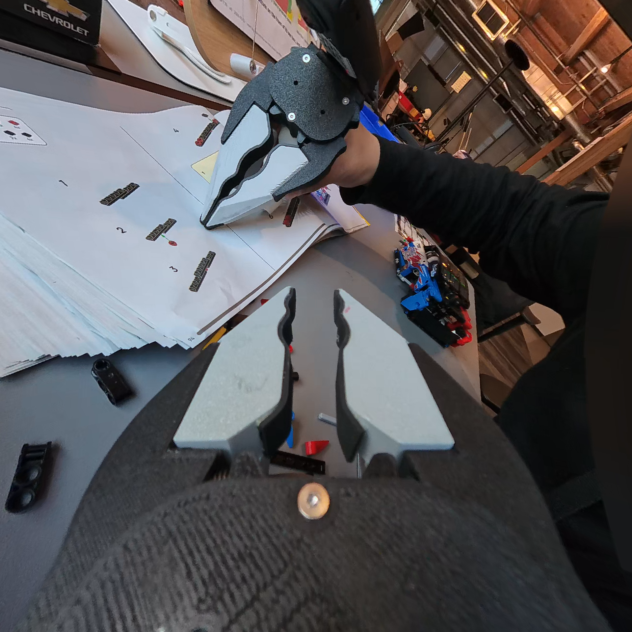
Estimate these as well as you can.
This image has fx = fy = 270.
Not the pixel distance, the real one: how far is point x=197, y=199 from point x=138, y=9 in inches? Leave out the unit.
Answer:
15.4
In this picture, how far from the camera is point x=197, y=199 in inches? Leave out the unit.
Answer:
9.6
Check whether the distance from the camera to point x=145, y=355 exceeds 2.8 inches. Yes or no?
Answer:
Yes.
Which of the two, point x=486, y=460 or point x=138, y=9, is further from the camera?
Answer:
point x=138, y=9
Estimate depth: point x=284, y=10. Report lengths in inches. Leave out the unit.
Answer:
14.2
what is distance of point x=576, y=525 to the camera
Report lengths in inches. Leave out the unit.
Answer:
9.2
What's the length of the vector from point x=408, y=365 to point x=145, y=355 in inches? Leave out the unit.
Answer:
5.6
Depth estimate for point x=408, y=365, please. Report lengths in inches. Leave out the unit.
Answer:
3.3
